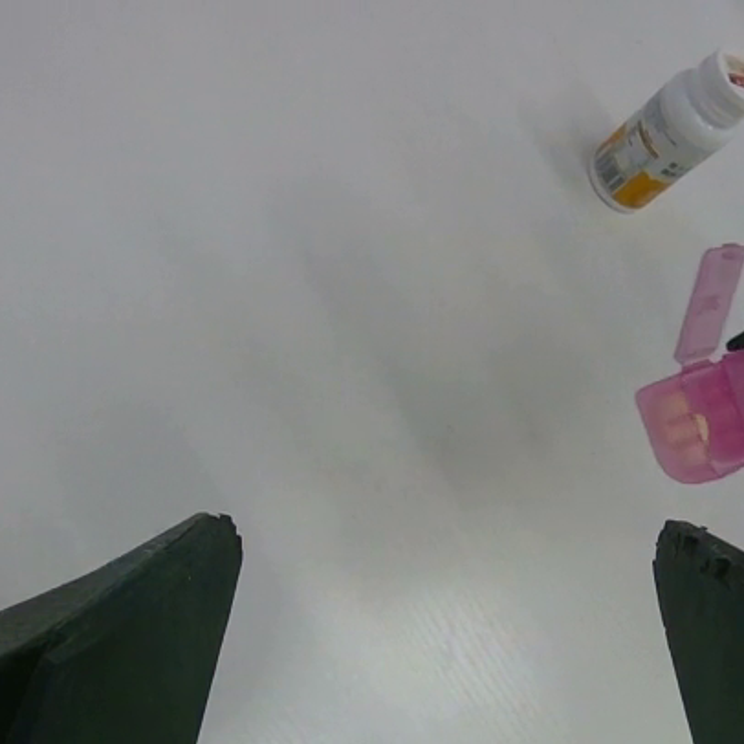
How should I move, left or right, to get my gripper in line with the small white bottle?
Right.
Along the approach axis only, how far from the fingertips to the lid at (x=721, y=266), in centimetres? Round it.
11 cm.
Compute the distance along the gripper's forward axis from the finger tips to the small white bottle. Measure in centimetres. Round it.
32 cm.
Estimate how far the lid at (x=721, y=266) sits to the left or right of the gripper tips. Measure in centimetres. Round it.
9 cm right.
